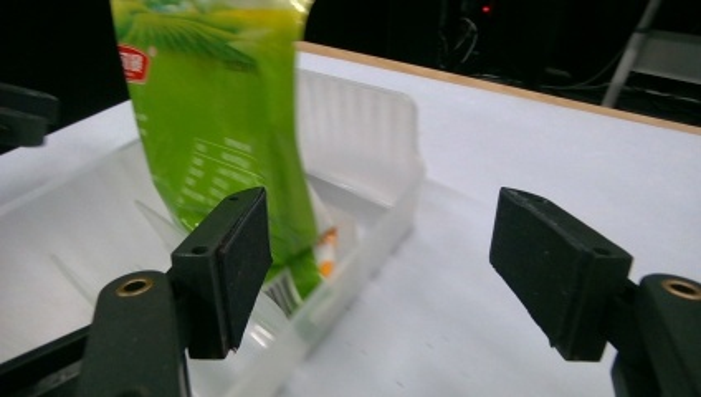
So how much further back is the bin at (364, 174) than the bag at (215, 108), then?

13 cm

Who's closer to the camera, point (663, 167) or point (554, 80)?

Point (663, 167)

Distance of point (594, 212) from camera < 10 cm?

No

What's the camera depth reading for point (106, 268)?

24 cm

Say the depth of point (657, 60).

123 cm

